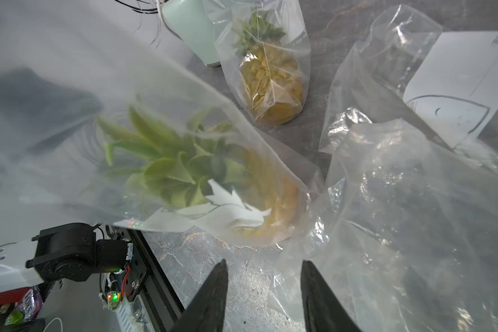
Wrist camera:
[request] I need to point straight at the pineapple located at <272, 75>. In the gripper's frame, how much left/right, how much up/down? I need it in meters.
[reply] 0.01 to the right, 0.07 up
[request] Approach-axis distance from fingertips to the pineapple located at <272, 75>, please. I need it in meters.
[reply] 0.22
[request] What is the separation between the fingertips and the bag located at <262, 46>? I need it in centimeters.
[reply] 26
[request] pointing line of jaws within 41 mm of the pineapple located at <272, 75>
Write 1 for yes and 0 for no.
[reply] 0
